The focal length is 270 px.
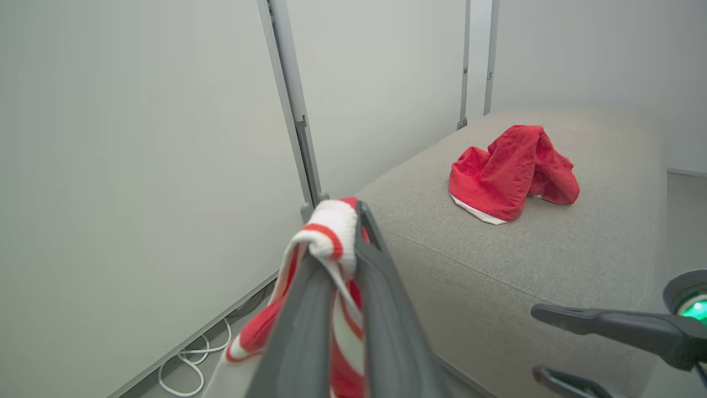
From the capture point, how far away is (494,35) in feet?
4.20

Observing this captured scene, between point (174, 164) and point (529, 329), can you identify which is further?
point (174, 164)

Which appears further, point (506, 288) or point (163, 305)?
point (163, 305)

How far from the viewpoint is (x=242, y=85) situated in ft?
2.06

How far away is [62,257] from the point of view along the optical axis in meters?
0.45

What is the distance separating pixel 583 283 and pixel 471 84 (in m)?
1.39

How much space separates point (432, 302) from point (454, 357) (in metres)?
0.11

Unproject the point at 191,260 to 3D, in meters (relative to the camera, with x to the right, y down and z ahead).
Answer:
(-0.386, 0.167, 0.630)

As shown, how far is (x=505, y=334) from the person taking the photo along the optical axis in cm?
36.6

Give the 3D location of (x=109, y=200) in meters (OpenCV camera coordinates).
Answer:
(-0.463, 0.020, 0.491)

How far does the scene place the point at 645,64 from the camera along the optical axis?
36.33 inches

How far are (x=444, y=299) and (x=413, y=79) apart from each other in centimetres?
94.8

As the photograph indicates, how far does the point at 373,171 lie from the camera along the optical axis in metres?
1.08

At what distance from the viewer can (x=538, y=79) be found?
121.6 centimetres

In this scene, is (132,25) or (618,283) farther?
(132,25)

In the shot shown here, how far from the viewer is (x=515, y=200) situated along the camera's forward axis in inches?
16.84

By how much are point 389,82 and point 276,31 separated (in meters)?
0.47

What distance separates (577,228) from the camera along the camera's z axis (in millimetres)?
410

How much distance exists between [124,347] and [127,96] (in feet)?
1.74

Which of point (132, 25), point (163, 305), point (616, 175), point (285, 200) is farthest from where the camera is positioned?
point (285, 200)

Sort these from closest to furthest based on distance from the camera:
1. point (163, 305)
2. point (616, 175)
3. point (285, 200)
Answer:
point (616, 175), point (163, 305), point (285, 200)

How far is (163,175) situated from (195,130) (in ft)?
0.38

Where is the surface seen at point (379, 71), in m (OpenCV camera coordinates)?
(0.092, -0.425, 0.958)
